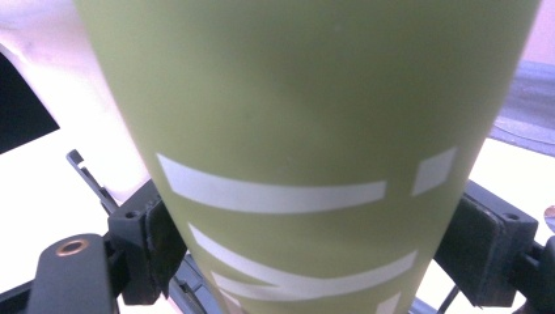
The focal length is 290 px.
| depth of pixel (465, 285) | 7.4 cm |
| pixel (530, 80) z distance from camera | 168.1 cm |
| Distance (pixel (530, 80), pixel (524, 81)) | 5.1 cm |
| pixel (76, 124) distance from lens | 11.4 cm |
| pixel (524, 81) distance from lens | 166.9 cm |
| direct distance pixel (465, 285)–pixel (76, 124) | 14.4 cm |
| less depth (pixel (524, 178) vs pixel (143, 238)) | pixel (143, 238) |
